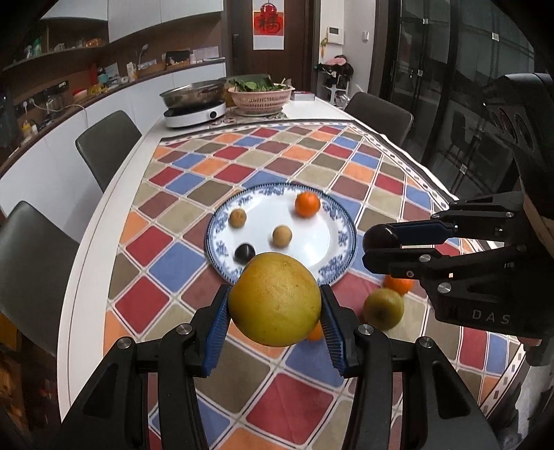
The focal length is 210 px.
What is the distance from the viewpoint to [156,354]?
0.206 feet

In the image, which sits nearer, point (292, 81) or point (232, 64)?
point (232, 64)

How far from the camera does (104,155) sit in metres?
0.59

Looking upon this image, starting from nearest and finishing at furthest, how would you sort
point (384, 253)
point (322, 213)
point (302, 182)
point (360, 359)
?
point (360, 359)
point (384, 253)
point (322, 213)
point (302, 182)

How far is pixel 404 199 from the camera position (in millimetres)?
387

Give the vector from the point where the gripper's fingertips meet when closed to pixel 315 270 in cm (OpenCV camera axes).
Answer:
(5.2, 1.0, 13.7)

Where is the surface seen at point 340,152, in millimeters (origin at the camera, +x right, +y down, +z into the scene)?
(175, -220, 513)

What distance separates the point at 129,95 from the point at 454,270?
2.11 m

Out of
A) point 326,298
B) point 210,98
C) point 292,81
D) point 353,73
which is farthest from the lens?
point 292,81

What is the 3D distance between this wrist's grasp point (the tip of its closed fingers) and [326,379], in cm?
14.0

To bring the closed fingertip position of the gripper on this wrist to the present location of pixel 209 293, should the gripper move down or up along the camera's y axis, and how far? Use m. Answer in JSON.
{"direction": "down", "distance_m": 0.038}

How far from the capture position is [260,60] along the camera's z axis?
1.71 metres

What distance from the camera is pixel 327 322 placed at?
9.2 centimetres

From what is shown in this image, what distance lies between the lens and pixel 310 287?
9.8 centimetres

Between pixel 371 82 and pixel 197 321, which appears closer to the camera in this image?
pixel 197 321

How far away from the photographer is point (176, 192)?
39.8 cm

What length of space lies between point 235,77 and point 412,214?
1.33 metres

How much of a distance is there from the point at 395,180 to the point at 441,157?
47.48 inches

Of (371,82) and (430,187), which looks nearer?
(430,187)

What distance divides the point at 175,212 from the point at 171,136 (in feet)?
1.46

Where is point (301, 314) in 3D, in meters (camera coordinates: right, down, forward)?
(0.012, 0.035, 0.090)

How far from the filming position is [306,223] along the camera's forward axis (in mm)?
331

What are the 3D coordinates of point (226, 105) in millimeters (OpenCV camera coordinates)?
(-203, -549, 765)

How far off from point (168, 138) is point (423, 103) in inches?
68.23

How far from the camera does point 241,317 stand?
3.63 inches

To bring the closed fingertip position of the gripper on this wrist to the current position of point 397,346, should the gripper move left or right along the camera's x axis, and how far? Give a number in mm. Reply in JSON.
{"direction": "right", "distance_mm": 49}

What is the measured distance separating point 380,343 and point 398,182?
475mm
